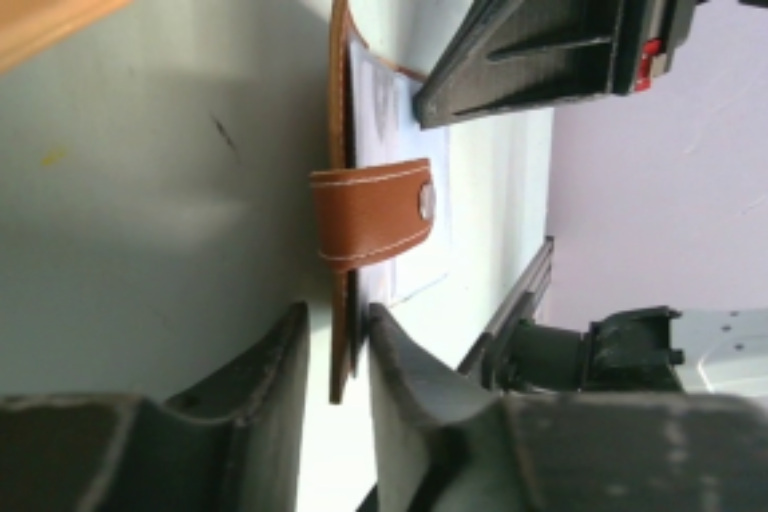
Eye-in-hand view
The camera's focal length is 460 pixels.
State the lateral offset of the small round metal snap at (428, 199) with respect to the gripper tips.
right 1.1 in
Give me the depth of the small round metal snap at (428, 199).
5.7 in
